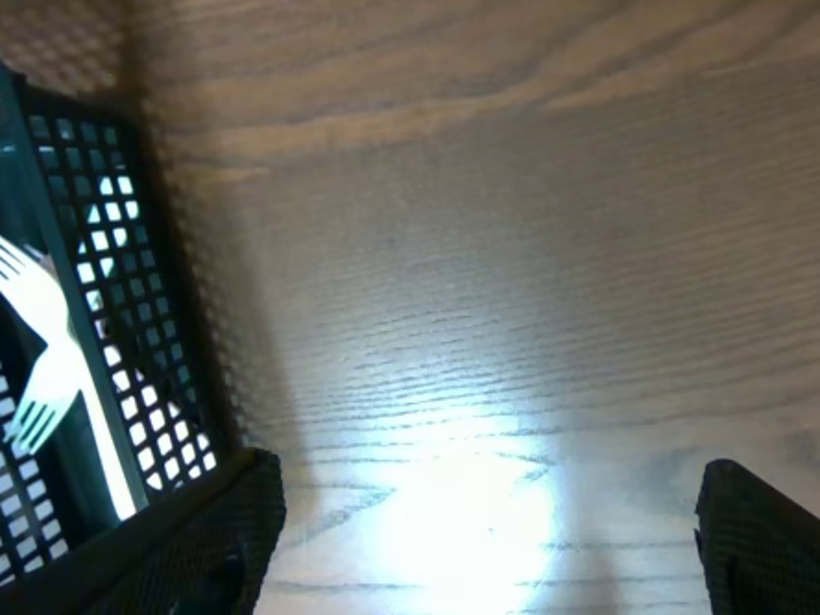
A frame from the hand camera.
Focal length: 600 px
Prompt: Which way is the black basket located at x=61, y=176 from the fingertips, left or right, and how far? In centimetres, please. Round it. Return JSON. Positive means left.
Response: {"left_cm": 18}

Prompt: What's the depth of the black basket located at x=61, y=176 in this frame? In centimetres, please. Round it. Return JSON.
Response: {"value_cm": 25}

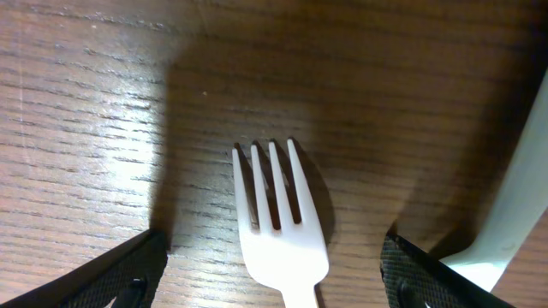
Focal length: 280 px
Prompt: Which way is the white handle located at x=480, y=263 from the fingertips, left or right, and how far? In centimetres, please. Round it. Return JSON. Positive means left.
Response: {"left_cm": -6}

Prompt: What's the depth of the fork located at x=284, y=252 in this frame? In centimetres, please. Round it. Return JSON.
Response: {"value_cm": 8}

